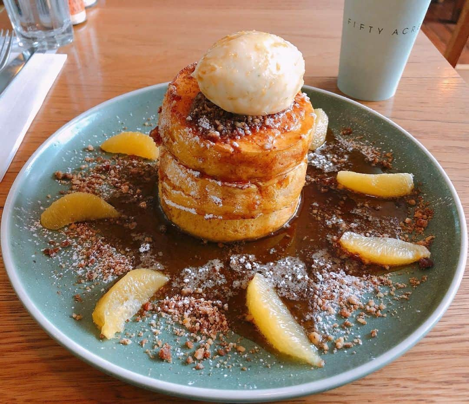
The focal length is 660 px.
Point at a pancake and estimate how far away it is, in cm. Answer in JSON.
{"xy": [229, 163], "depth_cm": 38.1}
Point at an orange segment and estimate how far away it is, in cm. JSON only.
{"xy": [278, 322], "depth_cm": 35.3}
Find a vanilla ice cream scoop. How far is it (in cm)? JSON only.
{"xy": [251, 73], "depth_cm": 36.8}
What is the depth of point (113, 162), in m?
0.466
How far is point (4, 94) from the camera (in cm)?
51.8
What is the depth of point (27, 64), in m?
0.559
